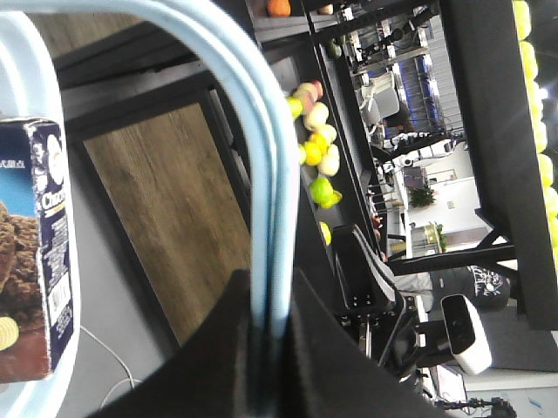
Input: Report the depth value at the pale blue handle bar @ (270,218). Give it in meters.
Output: 0.091 m
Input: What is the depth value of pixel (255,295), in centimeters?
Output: 9.8 cm
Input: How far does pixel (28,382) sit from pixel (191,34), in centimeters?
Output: 19.7 cm
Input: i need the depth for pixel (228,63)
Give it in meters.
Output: 0.087 m
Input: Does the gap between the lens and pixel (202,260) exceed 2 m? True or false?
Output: false
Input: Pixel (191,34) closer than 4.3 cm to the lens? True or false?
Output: false
